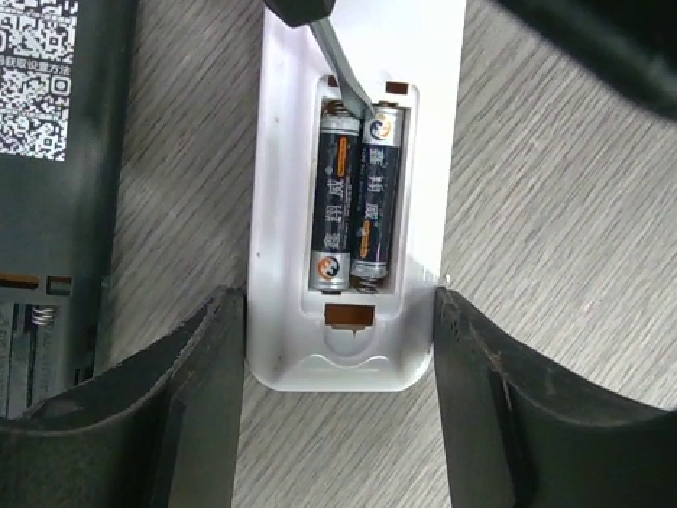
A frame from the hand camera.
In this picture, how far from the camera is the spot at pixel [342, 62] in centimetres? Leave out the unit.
12.2
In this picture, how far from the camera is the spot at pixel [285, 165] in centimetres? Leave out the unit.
13.5
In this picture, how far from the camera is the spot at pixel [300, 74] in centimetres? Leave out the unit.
13.1
